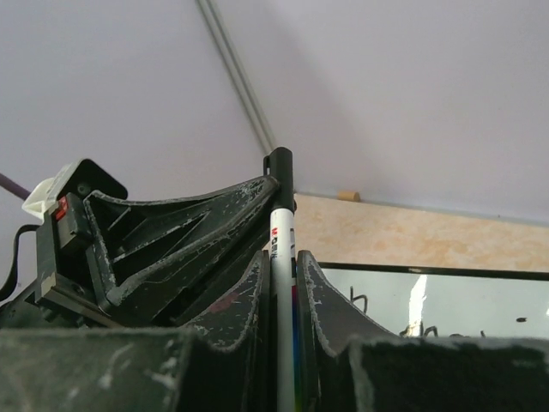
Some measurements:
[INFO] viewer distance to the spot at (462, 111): 23 inches
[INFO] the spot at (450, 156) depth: 25 inches
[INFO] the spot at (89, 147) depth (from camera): 28 inches
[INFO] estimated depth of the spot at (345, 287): 12 inches
